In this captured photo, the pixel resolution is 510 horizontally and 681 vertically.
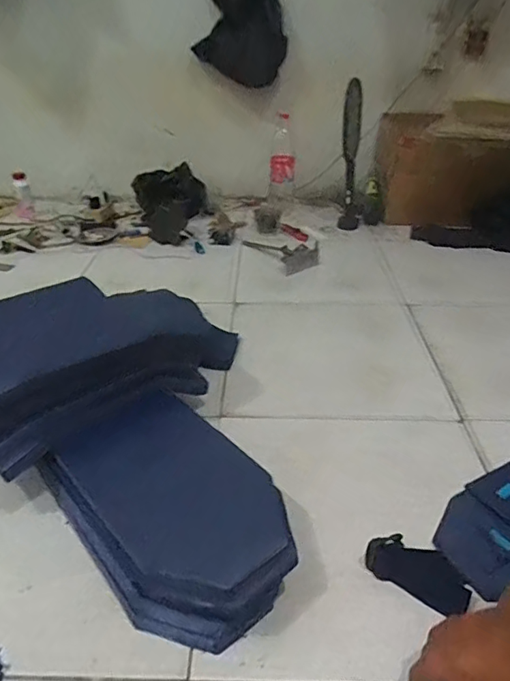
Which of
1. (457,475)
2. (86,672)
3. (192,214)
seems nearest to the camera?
(86,672)

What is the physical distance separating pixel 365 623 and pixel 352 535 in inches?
4.33

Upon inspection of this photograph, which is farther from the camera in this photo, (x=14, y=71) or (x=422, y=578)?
(x=14, y=71)

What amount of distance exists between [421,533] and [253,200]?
1437mm

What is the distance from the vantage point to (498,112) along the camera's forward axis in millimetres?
1428

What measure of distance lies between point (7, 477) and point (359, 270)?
98.4cm

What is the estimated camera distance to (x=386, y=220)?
5.957 ft

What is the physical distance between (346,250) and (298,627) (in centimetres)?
104.7

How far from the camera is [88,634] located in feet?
1.80

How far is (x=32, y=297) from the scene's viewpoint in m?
0.78

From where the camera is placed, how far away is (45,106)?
169.8 cm

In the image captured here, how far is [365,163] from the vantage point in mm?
1642

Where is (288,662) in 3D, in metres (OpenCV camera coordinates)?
(0.035, 0.334, 0.529)

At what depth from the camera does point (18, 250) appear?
140.7cm

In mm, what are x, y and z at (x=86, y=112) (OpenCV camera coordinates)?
(-564, -760, 1704)

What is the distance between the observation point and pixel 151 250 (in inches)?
56.39

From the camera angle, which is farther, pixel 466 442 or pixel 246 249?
pixel 246 249

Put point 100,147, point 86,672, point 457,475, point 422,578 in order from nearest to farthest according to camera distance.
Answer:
1. point 86,672
2. point 422,578
3. point 457,475
4. point 100,147

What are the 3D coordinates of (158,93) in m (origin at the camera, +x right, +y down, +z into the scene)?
(-0.334, -0.855, 1.764)

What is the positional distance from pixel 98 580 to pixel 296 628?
0.777 feet

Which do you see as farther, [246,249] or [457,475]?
[246,249]

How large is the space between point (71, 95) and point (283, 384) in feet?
4.32

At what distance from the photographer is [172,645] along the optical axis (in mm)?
541
